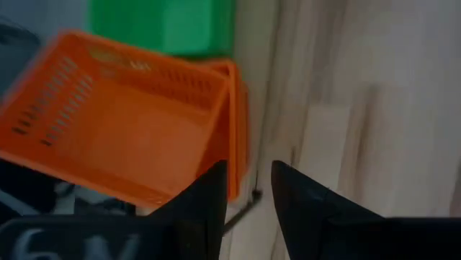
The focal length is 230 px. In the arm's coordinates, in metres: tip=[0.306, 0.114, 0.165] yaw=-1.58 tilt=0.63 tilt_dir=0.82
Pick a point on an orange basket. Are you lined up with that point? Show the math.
Orange basket: at (116, 121)
Where the gripper would land if it went straight down: (313, 158)
Gap right in the picture ~ -0.171 m
Gap up in the picture ~ 0.037 m
Picture right, in the arm's axes = (cos(yaw), sin(yaw)) = (cos(-1.58), sin(-1.58)) = (-0.009, -1.000)
Picture up, in the arm's axes = (-sin(yaw), cos(yaw)) = (1.000, -0.009)
Move = gap right * picture right + gap up * picture up = -0.171 * (-0.009, -1.000) + 0.037 * (1.000, -0.009) = (0.039, 0.171) m
Goal = tip + move = (0.306, 0.114) + (0.039, 0.171) = (0.345, 0.285) m
Distance to move = sqrt(0.039**2 + 0.171**2) = 0.175 m
Lined up (within 0.02 m)? 0.175 >= 0.02, so no
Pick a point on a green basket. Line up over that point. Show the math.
Green basket: at (138, 16)
Where the gripper would land if it went straight down: (313, 158)
Gap right in the picture ~ -0.179 m
Gap up in the picture ~ 0.165 m
Picture right, in the arm's axes = (cos(yaw), sin(yaw)) = (cos(-1.58), sin(-1.58)) = (-0.009, -1.000)
Picture up, in the arm's axes = (-sin(yaw), cos(yaw)) = (1.000, -0.009)
Move = gap right * picture right + gap up * picture up = -0.179 * (-0.009, -1.000) + 0.165 * (1.000, -0.009) = (0.167, 0.178) m
Goal = tip + move = (0.306, 0.114) + (0.167, 0.178) = (0.473, 0.292) m
Distance to move = sqrt(0.167**2 + 0.178**2) = 0.244 m
Lined up already (within 0.02 m)? 0.244 >= 0.02, so no
